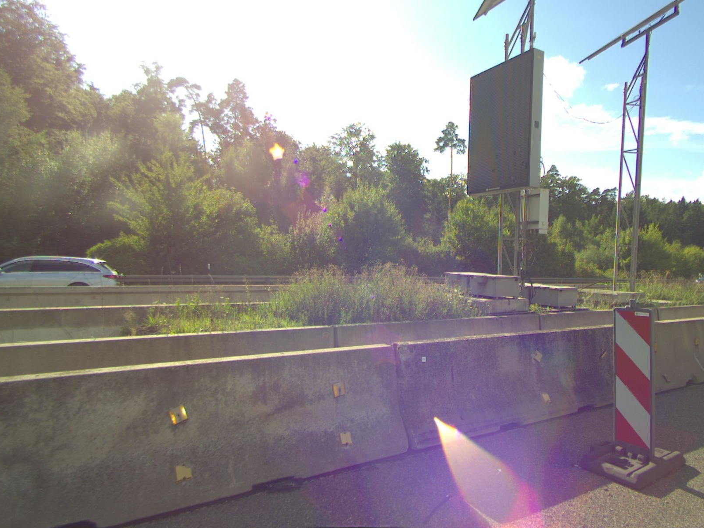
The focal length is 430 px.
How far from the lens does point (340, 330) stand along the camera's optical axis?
4.86 m

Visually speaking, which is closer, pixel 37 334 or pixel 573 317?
pixel 37 334

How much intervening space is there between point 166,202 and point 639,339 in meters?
25.2

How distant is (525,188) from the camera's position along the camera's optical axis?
766 cm

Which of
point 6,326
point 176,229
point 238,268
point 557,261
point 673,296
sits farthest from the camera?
point 557,261

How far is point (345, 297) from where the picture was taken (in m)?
5.62

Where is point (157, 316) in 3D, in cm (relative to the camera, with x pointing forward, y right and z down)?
(523, -233, 60)

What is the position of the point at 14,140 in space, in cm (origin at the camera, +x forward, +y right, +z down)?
(3607, -2772, -978)

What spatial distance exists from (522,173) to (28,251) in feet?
119

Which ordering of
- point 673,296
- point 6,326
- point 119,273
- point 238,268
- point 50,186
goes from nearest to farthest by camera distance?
point 6,326
point 673,296
point 119,273
point 238,268
point 50,186

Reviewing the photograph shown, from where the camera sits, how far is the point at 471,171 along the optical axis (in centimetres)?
774

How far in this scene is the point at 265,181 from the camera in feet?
180

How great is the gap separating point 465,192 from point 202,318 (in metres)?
5.12

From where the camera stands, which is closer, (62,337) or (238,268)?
(62,337)

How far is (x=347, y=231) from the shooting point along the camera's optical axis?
30.3 m

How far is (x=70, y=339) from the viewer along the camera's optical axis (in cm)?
511

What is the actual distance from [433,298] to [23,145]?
143 ft

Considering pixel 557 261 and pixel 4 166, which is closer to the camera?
pixel 4 166

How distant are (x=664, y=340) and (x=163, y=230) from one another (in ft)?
76.7

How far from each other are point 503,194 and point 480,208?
103ft

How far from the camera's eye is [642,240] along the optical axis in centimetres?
4877

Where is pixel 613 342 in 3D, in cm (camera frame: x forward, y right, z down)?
(345, 210, 61)

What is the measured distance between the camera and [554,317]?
6.79 metres
